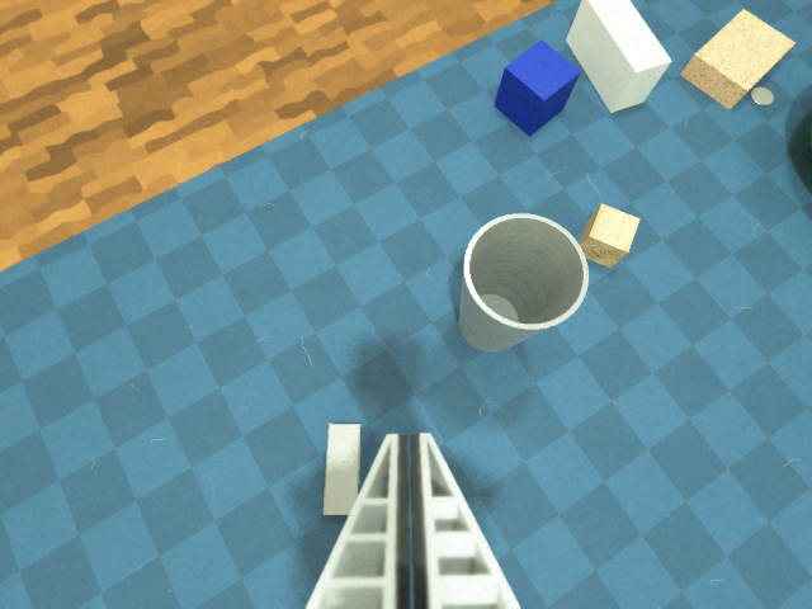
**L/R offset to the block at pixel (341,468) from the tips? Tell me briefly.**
Just about 4.5 centimeters left.

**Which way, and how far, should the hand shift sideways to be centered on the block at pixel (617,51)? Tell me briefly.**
Just about 18.7 centimeters right.

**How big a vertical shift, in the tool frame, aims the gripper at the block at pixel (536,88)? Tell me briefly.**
Roughly 13.5 centimeters up.

